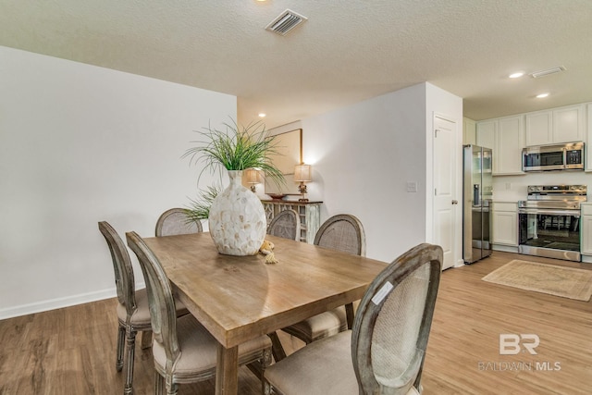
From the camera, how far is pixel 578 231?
4398mm

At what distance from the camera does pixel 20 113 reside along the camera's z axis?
105 inches

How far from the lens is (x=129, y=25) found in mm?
2264

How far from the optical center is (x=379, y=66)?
3064mm

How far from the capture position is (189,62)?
2930 mm

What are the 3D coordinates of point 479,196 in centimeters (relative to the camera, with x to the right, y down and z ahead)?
(285, -1, 444)

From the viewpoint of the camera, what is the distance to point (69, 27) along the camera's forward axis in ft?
7.51

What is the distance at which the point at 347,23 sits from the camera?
2260 mm

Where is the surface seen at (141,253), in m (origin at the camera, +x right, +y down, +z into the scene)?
(-0.58, 0.21, 1.07)

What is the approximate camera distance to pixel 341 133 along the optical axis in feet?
15.3

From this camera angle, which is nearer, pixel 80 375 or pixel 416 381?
pixel 416 381

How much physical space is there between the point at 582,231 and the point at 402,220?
2.99 meters

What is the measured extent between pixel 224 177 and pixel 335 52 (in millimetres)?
2162

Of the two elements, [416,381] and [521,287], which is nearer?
[416,381]

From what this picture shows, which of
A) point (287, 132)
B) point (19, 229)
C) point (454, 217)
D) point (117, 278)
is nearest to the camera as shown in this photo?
point (117, 278)

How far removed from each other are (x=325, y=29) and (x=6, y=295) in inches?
145

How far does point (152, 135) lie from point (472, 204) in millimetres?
4556

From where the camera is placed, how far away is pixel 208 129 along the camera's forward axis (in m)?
3.79

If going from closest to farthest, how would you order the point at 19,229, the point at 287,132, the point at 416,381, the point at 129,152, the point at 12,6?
the point at 416,381 < the point at 12,6 < the point at 19,229 < the point at 129,152 < the point at 287,132

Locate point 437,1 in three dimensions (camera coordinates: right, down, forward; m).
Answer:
(1.00, -1.38, 2.02)

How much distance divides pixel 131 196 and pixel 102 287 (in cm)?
101

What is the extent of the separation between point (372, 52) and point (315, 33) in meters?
0.67

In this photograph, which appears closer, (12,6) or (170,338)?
(170,338)
